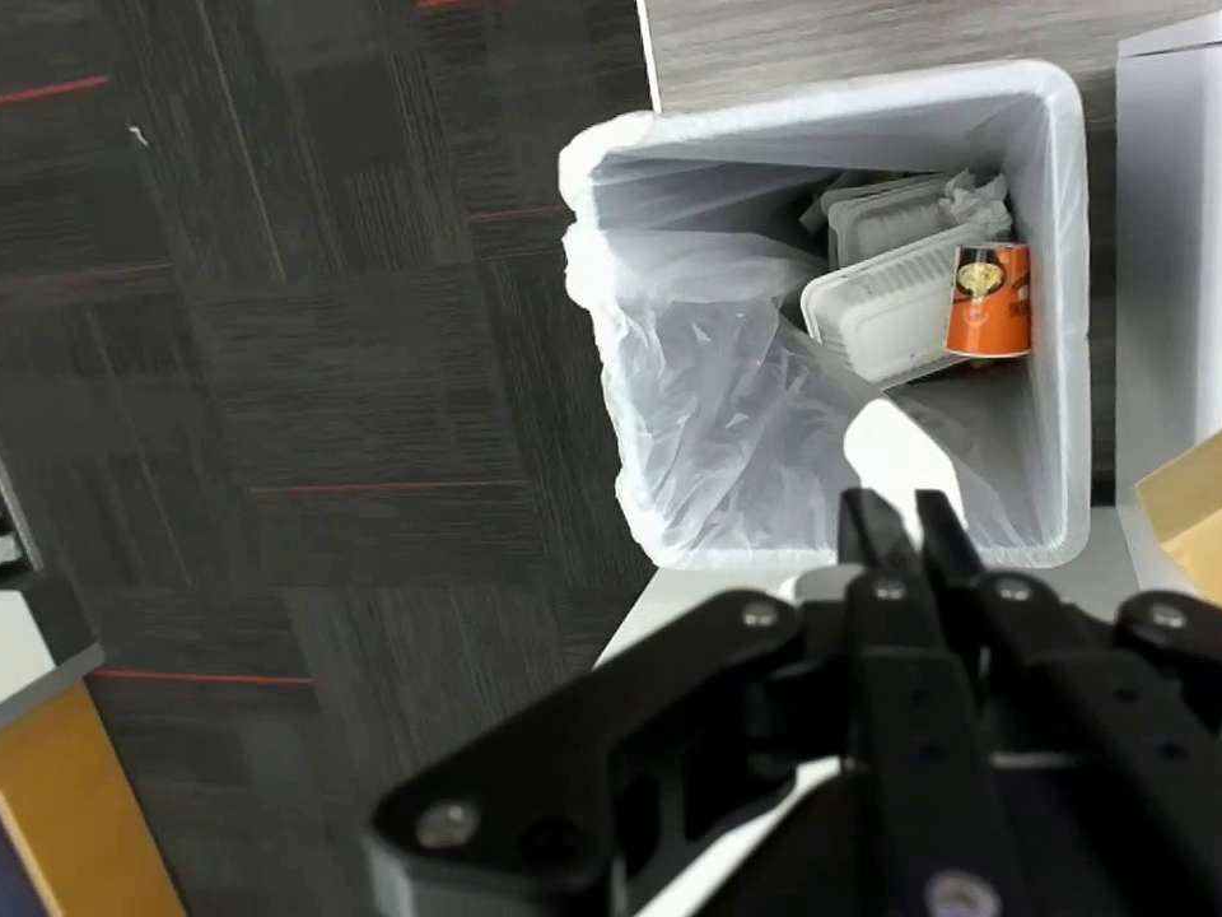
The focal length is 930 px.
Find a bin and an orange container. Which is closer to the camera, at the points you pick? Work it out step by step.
Bin: at (1071, 419), depth: about 69.6 cm
Orange container: at (989, 312), depth: about 97.1 cm
Depths: 69.6 < 97.1
Closer: bin
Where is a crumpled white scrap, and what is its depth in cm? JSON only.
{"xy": [978, 208], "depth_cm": 107.0}
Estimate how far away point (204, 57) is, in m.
1.613
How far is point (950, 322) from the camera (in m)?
1.011
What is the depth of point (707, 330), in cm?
87.6
